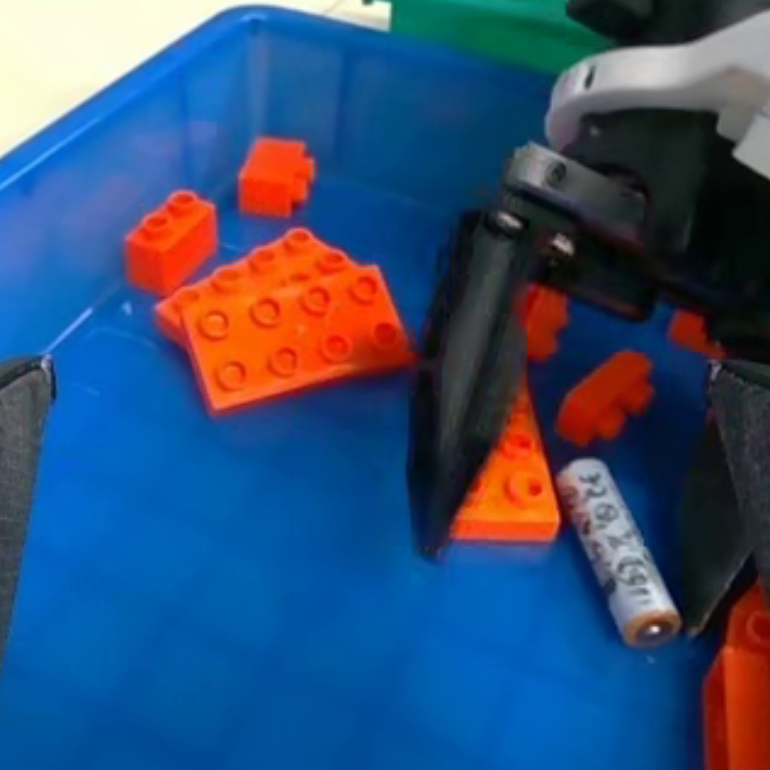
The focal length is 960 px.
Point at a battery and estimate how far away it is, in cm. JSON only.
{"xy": [642, 606], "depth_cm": 20.6}
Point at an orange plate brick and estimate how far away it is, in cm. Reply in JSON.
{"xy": [173, 241], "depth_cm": 29.1}
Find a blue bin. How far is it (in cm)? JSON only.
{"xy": [248, 700], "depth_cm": 19.7}
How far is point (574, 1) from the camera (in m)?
0.22
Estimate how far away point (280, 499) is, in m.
0.23
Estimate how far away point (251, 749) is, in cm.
18.9
